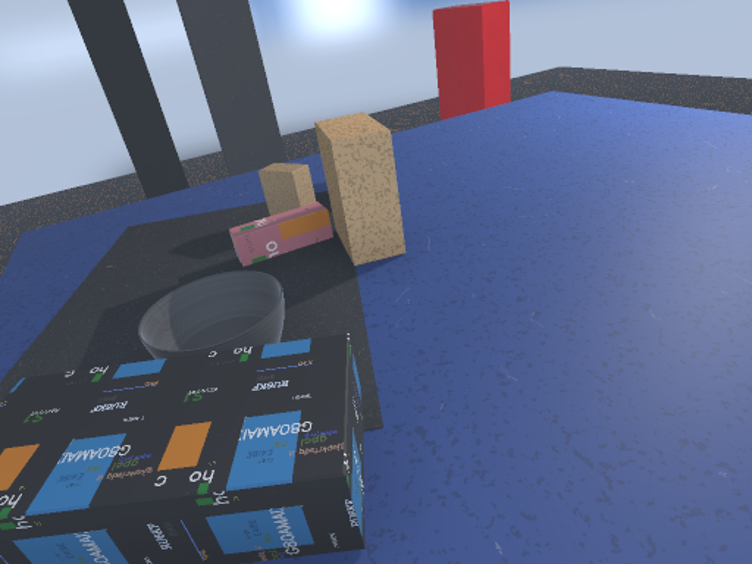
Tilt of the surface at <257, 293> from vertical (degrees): 16
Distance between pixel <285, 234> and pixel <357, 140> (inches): 4.5
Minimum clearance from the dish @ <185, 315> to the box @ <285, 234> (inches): 3.1
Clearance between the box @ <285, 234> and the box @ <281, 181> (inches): 0.8
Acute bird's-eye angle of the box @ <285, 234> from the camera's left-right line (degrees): 26
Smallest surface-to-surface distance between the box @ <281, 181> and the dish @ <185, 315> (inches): 5.8
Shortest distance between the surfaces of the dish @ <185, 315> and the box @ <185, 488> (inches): 0.5
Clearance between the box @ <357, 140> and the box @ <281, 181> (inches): 1.4
